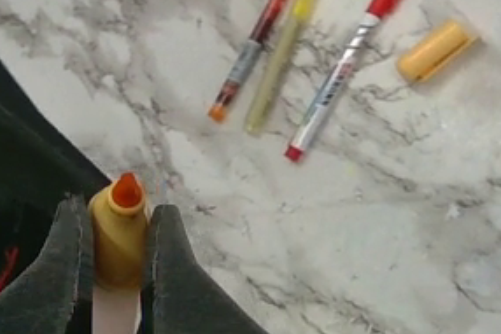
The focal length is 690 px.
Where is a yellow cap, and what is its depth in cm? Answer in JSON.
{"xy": [435, 51], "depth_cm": 37.5}
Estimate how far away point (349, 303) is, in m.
0.382
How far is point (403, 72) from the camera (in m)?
0.385
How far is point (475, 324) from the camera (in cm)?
34.4
